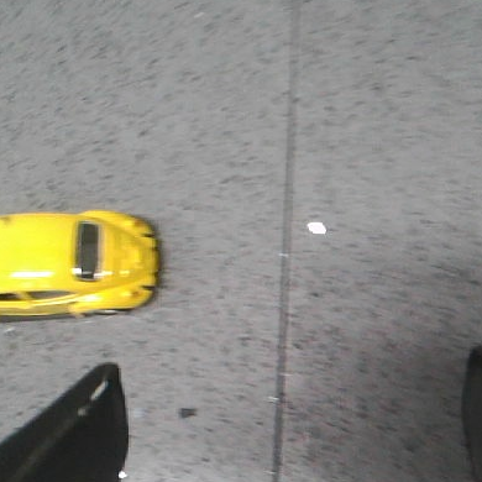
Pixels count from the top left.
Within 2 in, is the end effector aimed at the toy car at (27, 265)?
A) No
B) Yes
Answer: A
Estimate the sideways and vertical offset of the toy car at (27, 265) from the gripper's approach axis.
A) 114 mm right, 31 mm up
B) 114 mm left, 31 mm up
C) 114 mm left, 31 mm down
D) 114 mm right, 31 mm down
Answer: C
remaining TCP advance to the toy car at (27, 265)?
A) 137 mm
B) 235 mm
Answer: A
